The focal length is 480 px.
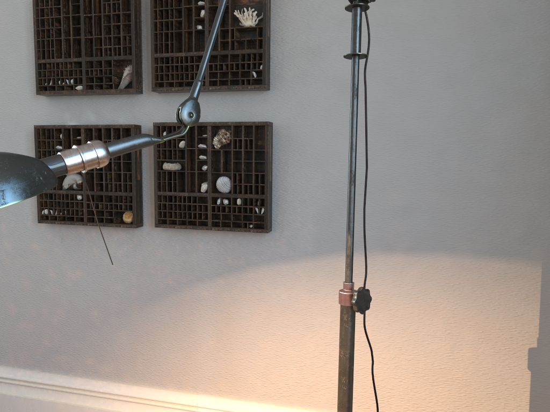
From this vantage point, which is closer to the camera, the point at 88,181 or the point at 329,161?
the point at 329,161

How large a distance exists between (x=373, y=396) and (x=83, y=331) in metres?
1.24

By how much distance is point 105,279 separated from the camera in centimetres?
203

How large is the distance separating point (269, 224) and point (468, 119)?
796 mm

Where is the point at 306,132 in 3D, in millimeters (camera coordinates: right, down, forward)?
(120, -263, 1785)

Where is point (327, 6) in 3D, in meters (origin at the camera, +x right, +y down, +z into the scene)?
(0.19, -0.72, 1.75)

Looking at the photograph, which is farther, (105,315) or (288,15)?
(105,315)

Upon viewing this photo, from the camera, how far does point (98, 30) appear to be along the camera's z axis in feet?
6.36

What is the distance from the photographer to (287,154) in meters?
1.81

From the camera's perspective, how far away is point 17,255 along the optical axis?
213 centimetres

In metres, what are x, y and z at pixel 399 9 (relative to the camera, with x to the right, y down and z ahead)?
(0.44, -0.69, 1.68)

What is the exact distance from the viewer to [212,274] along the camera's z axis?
1902mm

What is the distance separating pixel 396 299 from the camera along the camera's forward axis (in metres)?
1.73

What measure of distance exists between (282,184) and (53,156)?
4.06 feet

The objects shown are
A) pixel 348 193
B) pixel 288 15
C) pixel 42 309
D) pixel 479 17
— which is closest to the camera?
pixel 348 193

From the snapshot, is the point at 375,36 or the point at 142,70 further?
the point at 142,70

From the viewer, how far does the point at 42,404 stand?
2.08 meters

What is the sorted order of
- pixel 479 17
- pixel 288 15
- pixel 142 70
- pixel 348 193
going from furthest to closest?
pixel 142 70
pixel 288 15
pixel 479 17
pixel 348 193

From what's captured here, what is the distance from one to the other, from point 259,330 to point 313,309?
0.78 ft

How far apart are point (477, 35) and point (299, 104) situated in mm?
652

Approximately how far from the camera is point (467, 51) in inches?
64.4

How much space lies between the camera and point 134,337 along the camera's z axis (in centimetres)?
200

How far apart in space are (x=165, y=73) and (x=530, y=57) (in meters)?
1.31
